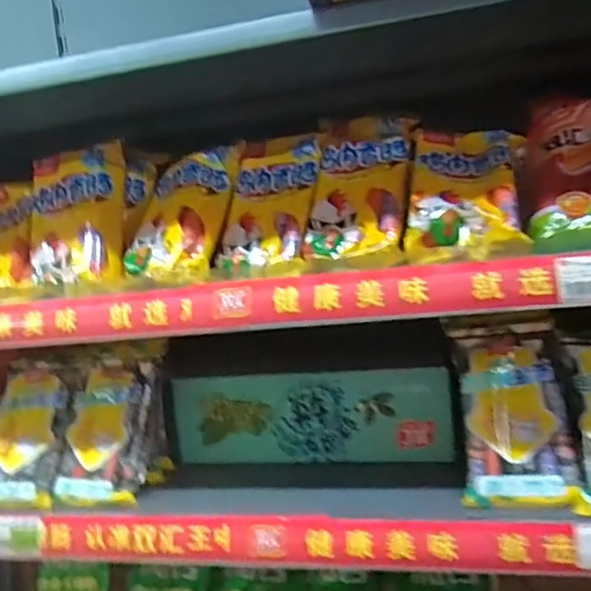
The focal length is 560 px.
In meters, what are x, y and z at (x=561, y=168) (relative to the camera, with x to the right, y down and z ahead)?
(0.267, -0.128, 0.565)

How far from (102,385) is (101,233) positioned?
0.19 m

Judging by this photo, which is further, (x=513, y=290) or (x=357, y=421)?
(x=357, y=421)

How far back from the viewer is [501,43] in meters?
0.91

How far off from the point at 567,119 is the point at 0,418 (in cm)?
73.9

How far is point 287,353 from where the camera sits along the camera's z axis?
955 mm

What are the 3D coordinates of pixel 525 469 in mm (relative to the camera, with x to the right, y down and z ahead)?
(227, 171, 554)

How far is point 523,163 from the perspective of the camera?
0.66 metres

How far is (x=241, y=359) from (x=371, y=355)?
222mm

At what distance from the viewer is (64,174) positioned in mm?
688

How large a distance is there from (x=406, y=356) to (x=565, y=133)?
16.83 inches

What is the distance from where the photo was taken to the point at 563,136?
1.902ft

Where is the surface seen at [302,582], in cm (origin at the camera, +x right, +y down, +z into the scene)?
(0.8, 35.0, 68.6)

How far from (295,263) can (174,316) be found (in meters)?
0.14

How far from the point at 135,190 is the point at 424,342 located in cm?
48.6

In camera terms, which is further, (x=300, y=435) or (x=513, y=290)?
(x=300, y=435)

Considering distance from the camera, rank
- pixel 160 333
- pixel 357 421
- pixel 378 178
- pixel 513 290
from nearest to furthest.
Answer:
pixel 513 290, pixel 160 333, pixel 378 178, pixel 357 421

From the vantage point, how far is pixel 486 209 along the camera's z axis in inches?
21.30

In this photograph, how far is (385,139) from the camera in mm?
655

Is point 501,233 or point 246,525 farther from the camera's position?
point 246,525

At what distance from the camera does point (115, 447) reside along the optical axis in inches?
25.36

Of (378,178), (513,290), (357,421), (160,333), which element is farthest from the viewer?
(357,421)

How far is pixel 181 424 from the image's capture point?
2.397ft
